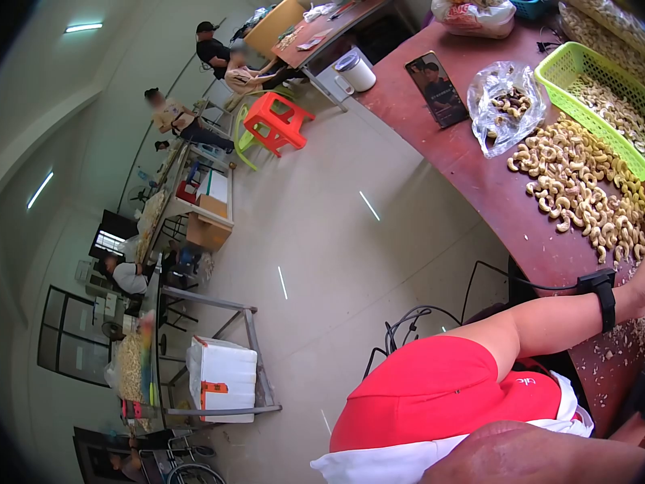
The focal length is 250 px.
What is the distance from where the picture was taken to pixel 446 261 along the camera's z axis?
0.877 metres

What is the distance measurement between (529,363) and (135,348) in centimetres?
149.0

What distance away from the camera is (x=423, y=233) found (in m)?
0.985

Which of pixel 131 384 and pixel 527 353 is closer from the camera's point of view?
pixel 527 353

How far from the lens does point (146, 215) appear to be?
7.637 ft

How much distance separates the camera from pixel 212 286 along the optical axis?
2346mm

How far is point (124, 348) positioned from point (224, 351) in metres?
0.579

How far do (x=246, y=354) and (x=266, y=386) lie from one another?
234mm

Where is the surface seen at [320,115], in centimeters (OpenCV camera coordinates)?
(-2.5, -107.9, 192.3)

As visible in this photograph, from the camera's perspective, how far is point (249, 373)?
1.225 m

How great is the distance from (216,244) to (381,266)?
1.899m

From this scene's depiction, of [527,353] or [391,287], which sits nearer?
[527,353]

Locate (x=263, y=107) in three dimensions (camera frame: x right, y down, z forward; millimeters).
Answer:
(-456, -1015, 1651)

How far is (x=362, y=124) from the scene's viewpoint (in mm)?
1554

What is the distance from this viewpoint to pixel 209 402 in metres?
1.022

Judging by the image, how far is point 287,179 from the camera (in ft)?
6.387

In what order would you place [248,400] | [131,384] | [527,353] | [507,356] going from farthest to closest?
[248,400] > [131,384] > [527,353] > [507,356]

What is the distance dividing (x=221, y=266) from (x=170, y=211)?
734 mm

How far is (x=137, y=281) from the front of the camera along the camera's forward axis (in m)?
1.977

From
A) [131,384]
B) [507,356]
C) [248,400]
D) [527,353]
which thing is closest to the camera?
[507,356]

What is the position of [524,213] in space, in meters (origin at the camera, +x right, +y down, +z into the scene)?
(0.336, -0.048, 0.311)

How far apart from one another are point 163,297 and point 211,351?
1.386 meters
